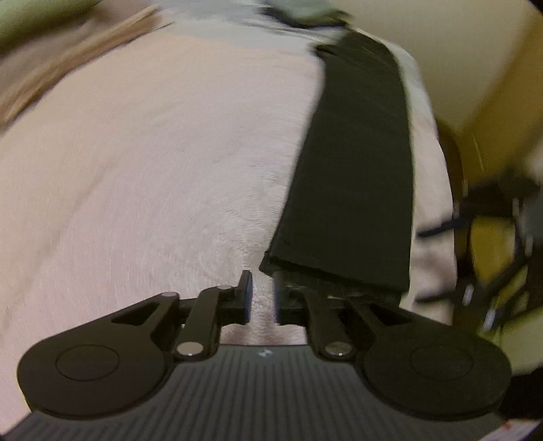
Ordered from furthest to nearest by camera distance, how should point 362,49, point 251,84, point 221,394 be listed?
point 362,49 > point 251,84 > point 221,394

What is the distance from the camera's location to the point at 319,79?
430 millimetres

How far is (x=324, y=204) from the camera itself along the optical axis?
26.6 centimetres

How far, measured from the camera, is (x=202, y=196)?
241 mm

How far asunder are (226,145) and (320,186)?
0.120m

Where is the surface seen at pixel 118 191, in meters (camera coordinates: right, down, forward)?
(-0.162, -0.037, 0.230)

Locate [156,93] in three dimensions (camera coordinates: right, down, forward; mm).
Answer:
(-185, -213, 332)

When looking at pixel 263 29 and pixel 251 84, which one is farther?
pixel 263 29

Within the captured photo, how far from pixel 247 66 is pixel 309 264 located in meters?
0.396

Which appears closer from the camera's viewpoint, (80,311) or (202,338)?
(202,338)

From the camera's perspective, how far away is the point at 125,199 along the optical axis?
0.741 ft

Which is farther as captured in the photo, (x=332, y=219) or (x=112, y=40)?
(x=112, y=40)

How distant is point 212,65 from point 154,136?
23.3cm

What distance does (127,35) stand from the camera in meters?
0.410

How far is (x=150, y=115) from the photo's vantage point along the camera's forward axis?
11.88 inches

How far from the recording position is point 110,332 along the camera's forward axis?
64 mm

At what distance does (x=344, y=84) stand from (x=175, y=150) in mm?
343

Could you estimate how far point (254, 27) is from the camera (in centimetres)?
57.4

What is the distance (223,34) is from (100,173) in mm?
526

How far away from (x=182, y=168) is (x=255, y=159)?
0.268 feet

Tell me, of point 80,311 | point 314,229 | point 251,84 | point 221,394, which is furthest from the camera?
point 251,84

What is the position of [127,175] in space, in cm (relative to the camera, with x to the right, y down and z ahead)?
(-15.9, -5.7, 24.2)

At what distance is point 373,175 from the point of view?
0.309m
